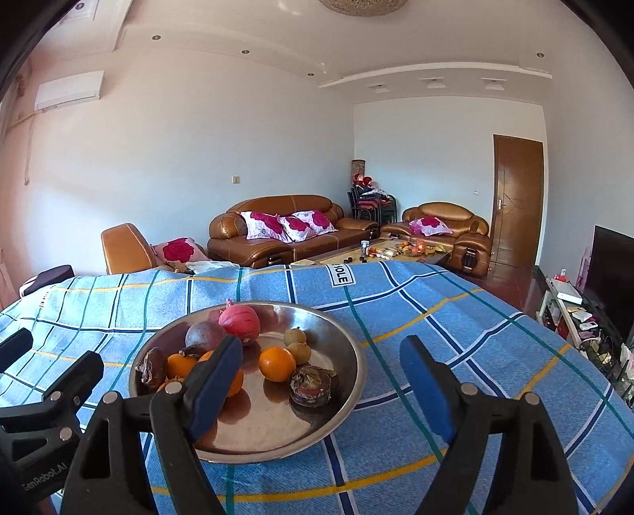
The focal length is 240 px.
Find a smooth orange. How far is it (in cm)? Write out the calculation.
Position in the image: (276, 362)
Endpoints: (258, 364), (296, 364)
Apparent size = 296 - 258 = 38 px
Actual size ≈ 3.6 cm
Distance = focal length × actual size / apparent size = 240 × 3.6 / 38 = 22.7 cm
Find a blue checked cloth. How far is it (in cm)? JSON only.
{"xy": [377, 464], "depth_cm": 13.6}
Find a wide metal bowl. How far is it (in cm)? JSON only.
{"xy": [260, 426], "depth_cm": 17.5}
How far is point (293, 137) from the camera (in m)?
3.161
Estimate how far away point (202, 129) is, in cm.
216.8
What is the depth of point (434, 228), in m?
2.964
